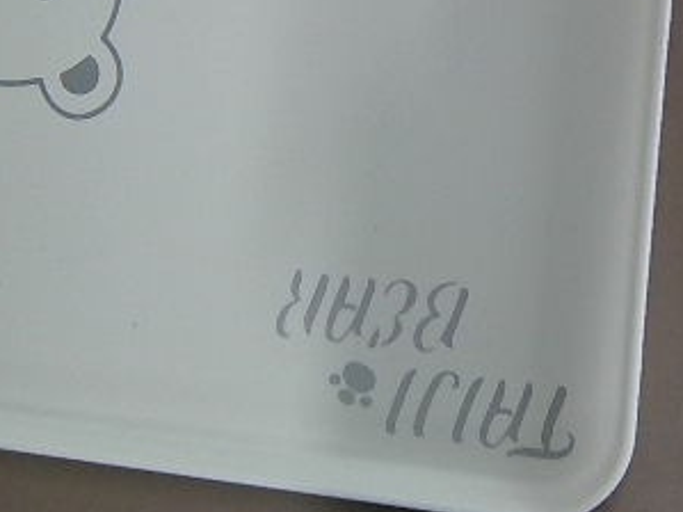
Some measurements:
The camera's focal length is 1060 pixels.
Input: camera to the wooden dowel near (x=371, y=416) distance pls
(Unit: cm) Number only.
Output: No wooden dowel in view.
Input: What distance is the tray near (x=325, y=149) from the camera at? (Unit: cm) Number only.
Output: 36.0
